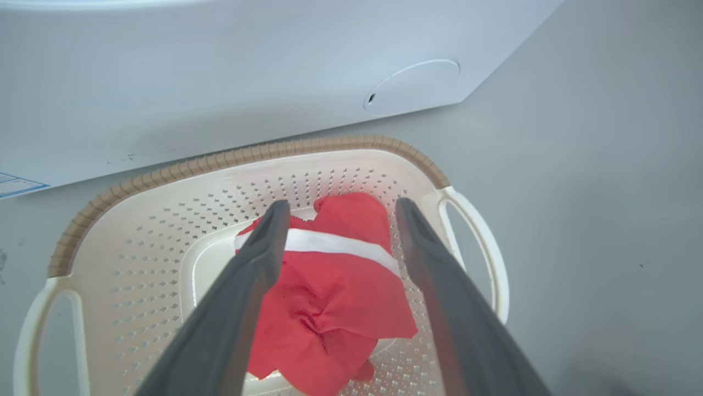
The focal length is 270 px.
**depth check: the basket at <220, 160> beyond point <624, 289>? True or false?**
false

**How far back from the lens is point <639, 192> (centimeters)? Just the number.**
41.4

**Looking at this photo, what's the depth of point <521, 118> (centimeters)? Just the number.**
42.9

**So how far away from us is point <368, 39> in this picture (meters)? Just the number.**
0.211

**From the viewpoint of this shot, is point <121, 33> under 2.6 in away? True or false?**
false

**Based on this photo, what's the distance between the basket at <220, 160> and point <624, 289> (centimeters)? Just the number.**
55.5

